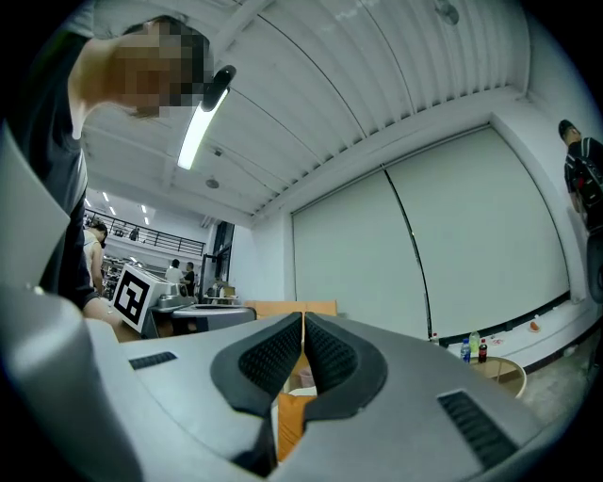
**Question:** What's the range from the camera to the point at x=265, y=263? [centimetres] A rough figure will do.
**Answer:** 257 centimetres or so.

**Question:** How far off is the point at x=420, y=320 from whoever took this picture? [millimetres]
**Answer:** 1029 millimetres or so.

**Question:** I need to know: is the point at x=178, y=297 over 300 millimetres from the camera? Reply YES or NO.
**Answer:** NO.

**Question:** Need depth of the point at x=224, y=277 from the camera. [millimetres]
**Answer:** Roughly 4697 millimetres.

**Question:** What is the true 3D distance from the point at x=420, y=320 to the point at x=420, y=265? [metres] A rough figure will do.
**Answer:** Around 0.54 metres, point to point.

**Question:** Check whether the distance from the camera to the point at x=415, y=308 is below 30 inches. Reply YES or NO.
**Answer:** NO.

